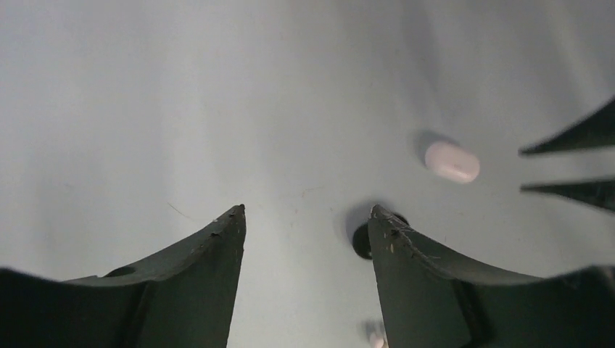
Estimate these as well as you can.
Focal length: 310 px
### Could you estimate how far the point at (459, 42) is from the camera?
40.9 centimetres.

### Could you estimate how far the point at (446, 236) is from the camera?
36.6 centimetres.

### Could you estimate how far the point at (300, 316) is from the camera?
32.3 centimetres.

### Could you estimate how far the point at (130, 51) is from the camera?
32.9 centimetres.

